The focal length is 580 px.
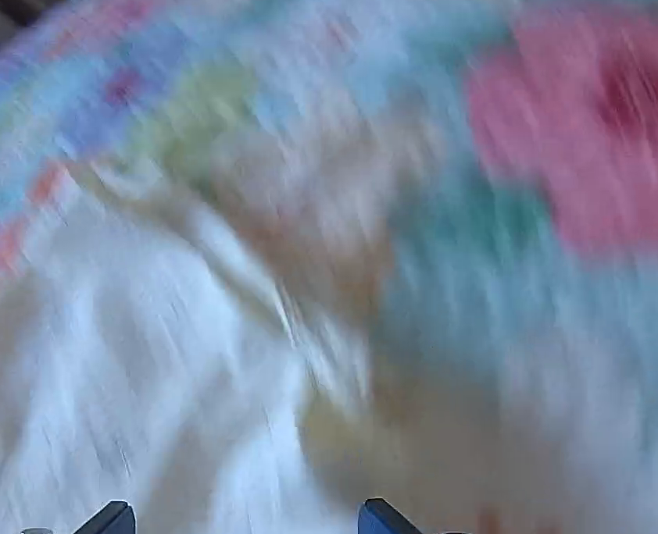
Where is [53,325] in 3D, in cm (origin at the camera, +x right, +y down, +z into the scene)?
(-17.1, 3.2, 33.7)

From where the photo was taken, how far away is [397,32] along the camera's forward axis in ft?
1.16

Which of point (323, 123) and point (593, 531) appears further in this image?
point (323, 123)

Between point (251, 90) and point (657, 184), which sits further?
point (251, 90)

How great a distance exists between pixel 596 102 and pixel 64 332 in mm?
317

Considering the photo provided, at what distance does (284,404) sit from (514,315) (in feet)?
0.32

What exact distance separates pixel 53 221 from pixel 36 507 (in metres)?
0.24

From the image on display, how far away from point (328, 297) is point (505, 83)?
141mm

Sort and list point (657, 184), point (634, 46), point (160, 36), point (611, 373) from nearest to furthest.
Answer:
1. point (611, 373)
2. point (657, 184)
3. point (634, 46)
4. point (160, 36)

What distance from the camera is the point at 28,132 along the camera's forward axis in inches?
23.21

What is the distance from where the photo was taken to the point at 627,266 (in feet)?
0.66

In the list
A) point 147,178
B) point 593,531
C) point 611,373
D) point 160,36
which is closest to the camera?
point 593,531

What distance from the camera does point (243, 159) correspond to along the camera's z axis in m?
0.34

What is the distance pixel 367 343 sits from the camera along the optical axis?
23.3cm

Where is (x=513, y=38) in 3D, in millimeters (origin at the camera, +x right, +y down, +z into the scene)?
(102, -127, 293)

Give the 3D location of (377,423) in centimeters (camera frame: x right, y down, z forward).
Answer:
(1.8, 5.7, 21.0)

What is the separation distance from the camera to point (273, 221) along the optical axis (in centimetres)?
30.0

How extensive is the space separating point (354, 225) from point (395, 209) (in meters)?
0.02

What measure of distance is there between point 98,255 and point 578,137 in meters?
0.29

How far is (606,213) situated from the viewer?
0.22 meters

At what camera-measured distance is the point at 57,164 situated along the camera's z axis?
0.49m

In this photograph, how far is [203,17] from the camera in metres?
0.52

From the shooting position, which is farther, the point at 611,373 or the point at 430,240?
the point at 430,240
